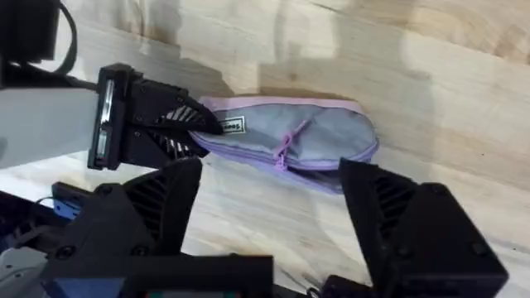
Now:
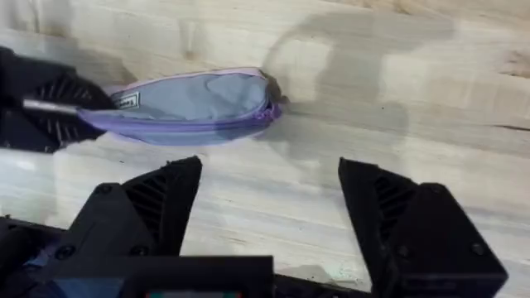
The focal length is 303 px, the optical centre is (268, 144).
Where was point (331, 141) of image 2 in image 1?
[420, 176]
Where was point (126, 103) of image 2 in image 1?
[232, 126]
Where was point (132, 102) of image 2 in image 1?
[239, 126]
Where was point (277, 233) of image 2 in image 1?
[345, 244]
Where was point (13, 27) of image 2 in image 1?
[118, 27]
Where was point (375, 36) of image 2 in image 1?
[497, 85]
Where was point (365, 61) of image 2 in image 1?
[478, 108]
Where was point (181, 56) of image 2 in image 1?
[285, 77]
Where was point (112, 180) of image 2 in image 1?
hidden
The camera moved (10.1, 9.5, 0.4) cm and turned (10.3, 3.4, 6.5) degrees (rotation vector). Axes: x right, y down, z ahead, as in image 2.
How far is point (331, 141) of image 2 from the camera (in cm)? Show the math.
Same point in image 1: (420, 176)
Lens distortion: small
Corrected for the turn = (420, 176) rotated by (-10.3, -3.4, -6.5) degrees = (408, 214)
Parallax in x = 408 - 331 = 77 px
Pixels from centre = 408 - 268 = 140 px
Depth = (focal length · move right - pixels from centre · move ahead) / parallax = (303 · 10.1 - 140 · 0.4) / 77 = (3060.3 - 56) / 77 = 3004.3 / 77 = 39.0 cm
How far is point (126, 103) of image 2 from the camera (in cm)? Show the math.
Same point in image 1: (232, 126)
Lens distortion: small
Corrected for the turn = (232, 126) rotated by (-10.3, -3.4, -6.5) degrees = (215, 186)
Parallax in x = 215 - 126 = 89 px
Pixels from centre = 215 - 268 = -53 px
Depth = (focal length · move right - pixels from centre · move ahead) / parallax = (303 · 10.1 - (-53) · 0.4) / 89 = (3060.3 - (-21.2)) / 89 = 3081.5 / 89 = 34.6 cm
